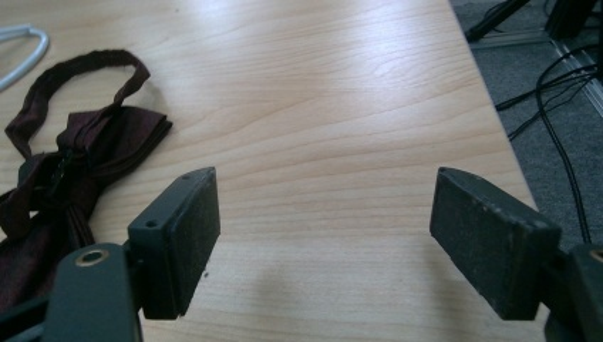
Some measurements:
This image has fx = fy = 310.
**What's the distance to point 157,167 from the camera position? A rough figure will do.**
16 centimetres.

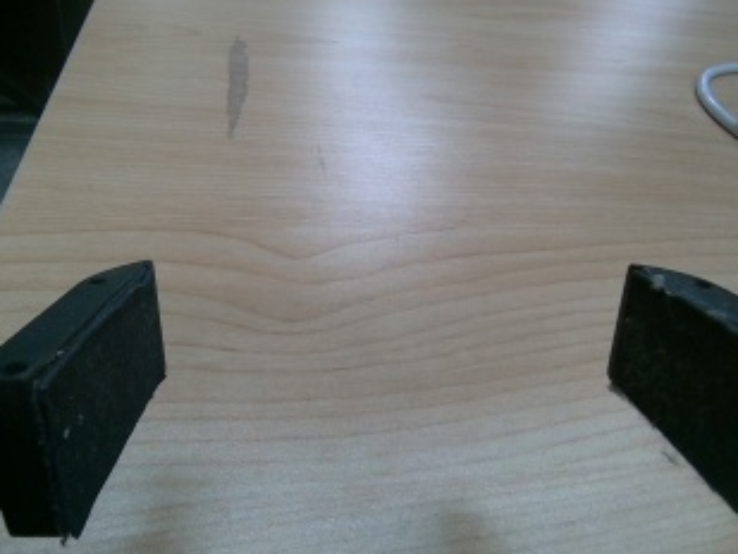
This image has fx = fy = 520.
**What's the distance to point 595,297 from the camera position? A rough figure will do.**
18 centimetres.

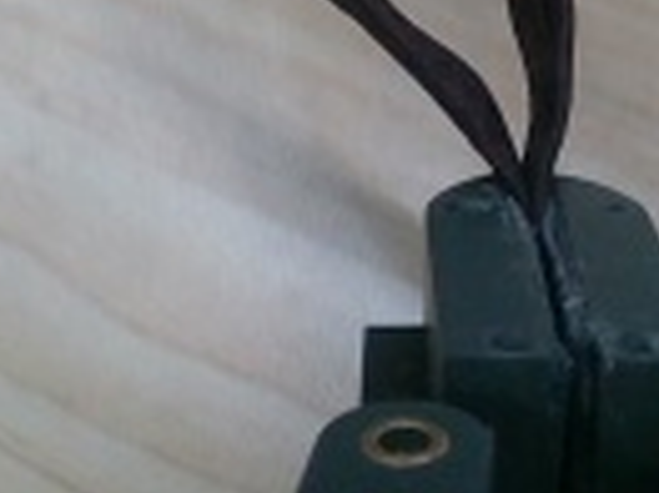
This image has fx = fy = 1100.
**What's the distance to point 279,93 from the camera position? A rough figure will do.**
14 centimetres.

